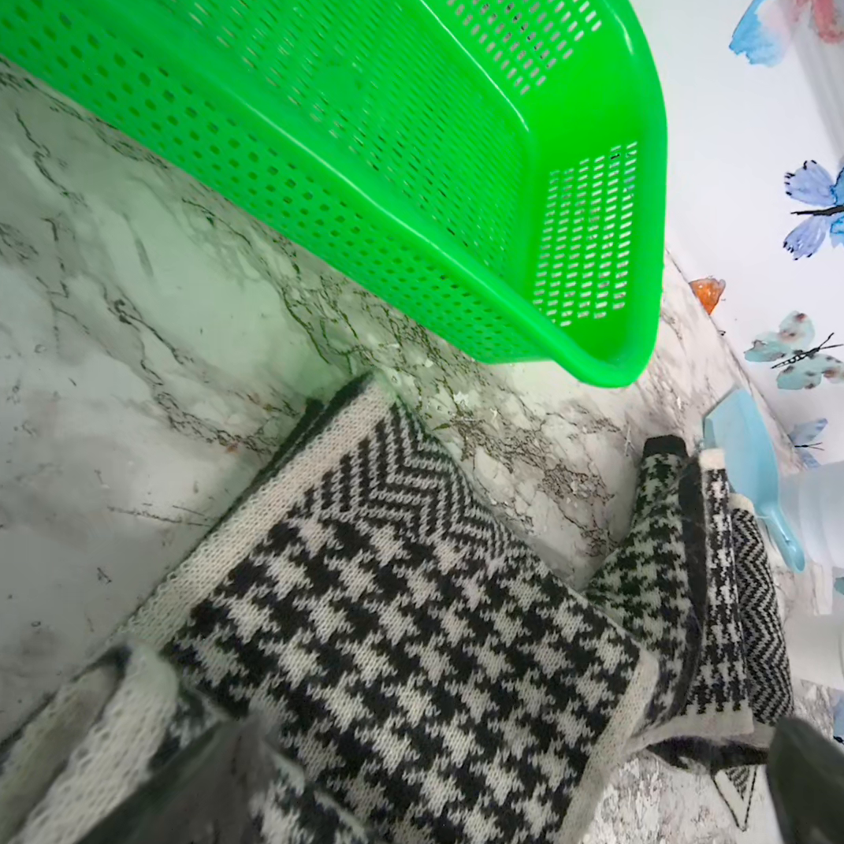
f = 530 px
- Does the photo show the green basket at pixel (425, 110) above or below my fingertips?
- The green basket at pixel (425, 110) appears above the fingertips in the photo.
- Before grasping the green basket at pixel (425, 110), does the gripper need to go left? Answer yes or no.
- yes
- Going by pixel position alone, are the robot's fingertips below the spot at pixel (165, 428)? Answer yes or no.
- Yes.
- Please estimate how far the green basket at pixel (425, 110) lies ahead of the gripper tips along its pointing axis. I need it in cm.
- Estimated 32.4 cm.
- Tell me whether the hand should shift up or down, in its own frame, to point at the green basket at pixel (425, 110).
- It's up.
